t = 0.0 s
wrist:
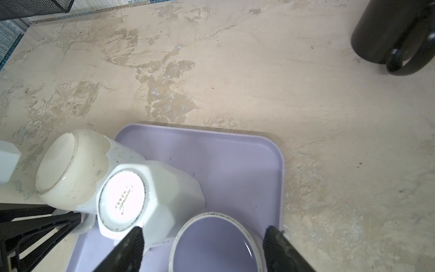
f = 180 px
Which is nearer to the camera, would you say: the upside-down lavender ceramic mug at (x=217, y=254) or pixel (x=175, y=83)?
The upside-down lavender ceramic mug at (x=217, y=254)

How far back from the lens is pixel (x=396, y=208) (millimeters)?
202 mm

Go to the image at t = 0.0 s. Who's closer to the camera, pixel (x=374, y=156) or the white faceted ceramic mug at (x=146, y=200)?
The white faceted ceramic mug at (x=146, y=200)

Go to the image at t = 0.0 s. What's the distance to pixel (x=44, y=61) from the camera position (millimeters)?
446 mm

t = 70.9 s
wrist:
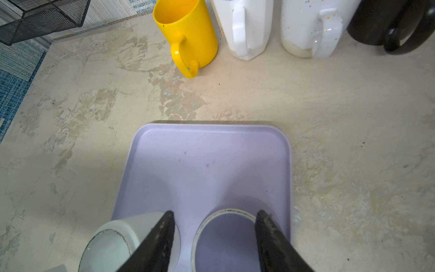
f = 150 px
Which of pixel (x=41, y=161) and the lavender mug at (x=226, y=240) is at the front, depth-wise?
The lavender mug at (x=226, y=240)

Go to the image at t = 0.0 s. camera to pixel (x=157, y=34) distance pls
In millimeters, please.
383 mm

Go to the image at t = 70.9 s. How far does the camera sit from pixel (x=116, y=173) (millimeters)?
292 mm

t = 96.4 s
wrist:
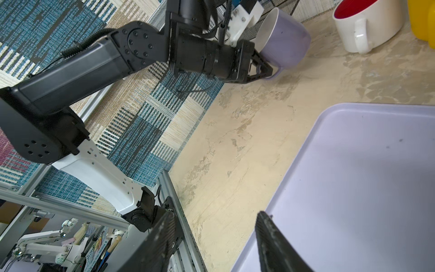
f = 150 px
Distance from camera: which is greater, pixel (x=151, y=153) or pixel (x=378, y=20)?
Pixel (x=151, y=153)

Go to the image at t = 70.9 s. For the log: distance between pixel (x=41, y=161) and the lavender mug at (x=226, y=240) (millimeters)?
500 mm

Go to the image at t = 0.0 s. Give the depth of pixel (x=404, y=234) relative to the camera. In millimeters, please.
193 mm

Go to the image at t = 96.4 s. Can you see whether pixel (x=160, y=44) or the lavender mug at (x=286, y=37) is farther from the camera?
The lavender mug at (x=286, y=37)

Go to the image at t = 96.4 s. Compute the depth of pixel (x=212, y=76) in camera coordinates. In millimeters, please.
302 mm

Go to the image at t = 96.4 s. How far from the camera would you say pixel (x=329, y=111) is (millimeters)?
285 mm

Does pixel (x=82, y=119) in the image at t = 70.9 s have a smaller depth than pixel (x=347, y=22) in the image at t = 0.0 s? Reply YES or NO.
NO

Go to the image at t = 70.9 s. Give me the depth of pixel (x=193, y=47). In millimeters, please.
248 mm

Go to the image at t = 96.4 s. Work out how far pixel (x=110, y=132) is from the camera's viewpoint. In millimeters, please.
656 mm

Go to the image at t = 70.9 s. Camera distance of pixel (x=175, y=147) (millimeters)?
266 mm

